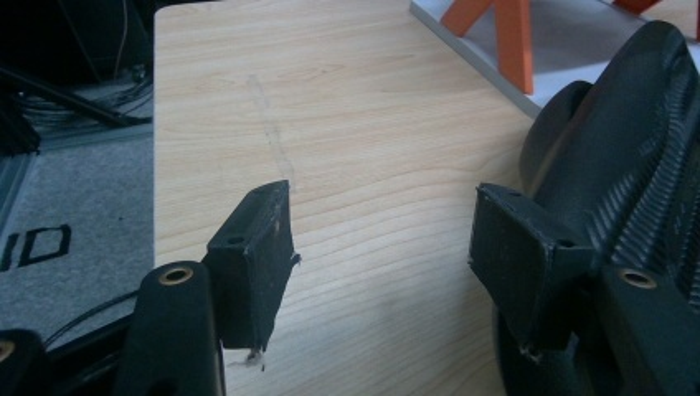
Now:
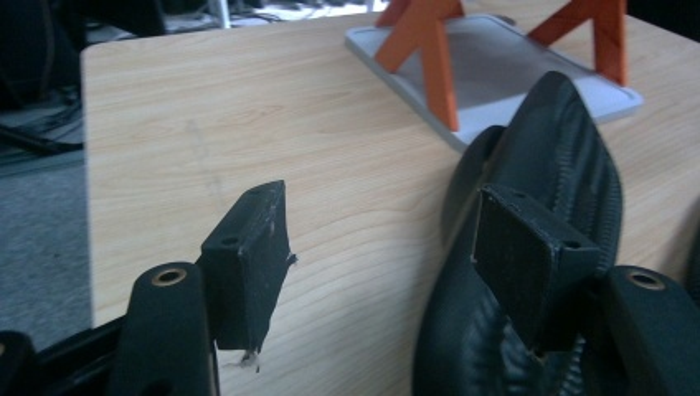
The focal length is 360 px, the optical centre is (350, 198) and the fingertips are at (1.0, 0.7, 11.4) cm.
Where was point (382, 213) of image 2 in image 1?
[446, 172]
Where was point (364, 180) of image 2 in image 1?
[427, 139]
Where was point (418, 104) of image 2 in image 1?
[488, 68]
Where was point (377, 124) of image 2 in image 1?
[442, 86]
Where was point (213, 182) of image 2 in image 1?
[273, 131]
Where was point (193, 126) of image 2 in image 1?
[255, 80]
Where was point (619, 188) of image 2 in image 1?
out of view
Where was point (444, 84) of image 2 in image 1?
[521, 45]
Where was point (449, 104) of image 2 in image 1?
[525, 66]
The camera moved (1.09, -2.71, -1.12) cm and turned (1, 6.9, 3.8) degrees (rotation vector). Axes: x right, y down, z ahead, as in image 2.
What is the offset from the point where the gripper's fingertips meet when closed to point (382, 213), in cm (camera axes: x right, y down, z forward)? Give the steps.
In image 1: (446, 172)
Lens distortion: small
With the camera's turn undone = (446, 172) rotated by (-1, -6.9, -3.8) degrees = (399, 174)
Shift in y = 174 - 213 = -39 px
Pixels from centre = 174 - 198 = -24 px
Depth = (focal length × move down - pixels from centre × move ahead) / shift = (360 × (-2.71) - (-24) × (-1.12)) / (-39) = (-975.6 - 26.88) / (-39) = -1002.48 / (-39) = 25.7 cm
Right of the camera = (x - centre x) × depth / focal length = (382 - 350) × 25.7 / 360 = 2.3 cm
Down from the camera = (y - centre y) × depth / focal length = (213 - 198) × 25.7 / 360 = 1.1 cm
Offset = (right, down, depth) - fingertips = (2.3, 1.1, 25.7) - (1.0, 0.7, 11.4) = (1.3, 0.4, 14.3) cm
Is that point where the fingertips would close? no
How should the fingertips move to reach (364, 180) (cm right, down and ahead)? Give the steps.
In image 1: (427, 139)
Lens distortion: small
With the camera's turn undone = (427, 139) rotated by (-1, -6.9, -3.8) degrees = (379, 143)
Shift in y = 143 - 180 = -37 px
Pixels from centre = 143 - 198 = -55 px
Depth = (focal length × move down - pixels from centre × move ahead) / shift = (360 × (-2.71) - (-55) × (-1.12)) / (-37) = (-975.6 - 61.6) / (-37) = -1037.2 / (-37) = 28.0 cm
Right of the camera = (x - centre x) × depth / focal length = (364 - 350) × 28.0 / 360 = 1.1 cm
Down from the camera = (y - centre y) × depth / focal length = (180 - 198) × 28.0 / 360 = -1.4 cm
Offset = (right, down, depth) - fingertips = (1.1, -1.4, 28.0) - (1.0, 0.7, 11.4) = (0.1, -2.1, 16.6) cm
Is that point where the fingertips would close? no
